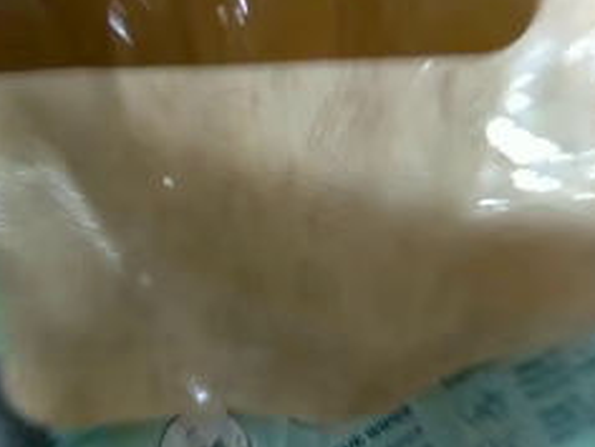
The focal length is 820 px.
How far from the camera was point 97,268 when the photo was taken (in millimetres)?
100

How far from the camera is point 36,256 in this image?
0.332ft

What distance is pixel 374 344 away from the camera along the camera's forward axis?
0.098m

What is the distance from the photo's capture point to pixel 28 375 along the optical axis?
4.14 inches

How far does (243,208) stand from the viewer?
94 mm

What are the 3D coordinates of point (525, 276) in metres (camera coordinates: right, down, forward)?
(0.026, 0.006, 0.093)

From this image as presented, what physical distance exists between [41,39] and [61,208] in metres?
0.019

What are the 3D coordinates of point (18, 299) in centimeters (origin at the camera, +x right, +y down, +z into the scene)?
(-3.4, 1.0, 10.3)

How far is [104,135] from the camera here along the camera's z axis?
9.5 centimetres

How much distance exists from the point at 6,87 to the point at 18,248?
19 mm

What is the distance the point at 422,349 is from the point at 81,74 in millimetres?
50

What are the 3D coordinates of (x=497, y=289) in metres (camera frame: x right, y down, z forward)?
(0.024, 0.008, 0.094)

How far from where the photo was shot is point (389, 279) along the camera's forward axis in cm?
9.4

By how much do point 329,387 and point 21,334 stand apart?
39 mm

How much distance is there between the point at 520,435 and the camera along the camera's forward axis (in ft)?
0.366

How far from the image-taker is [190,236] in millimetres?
96
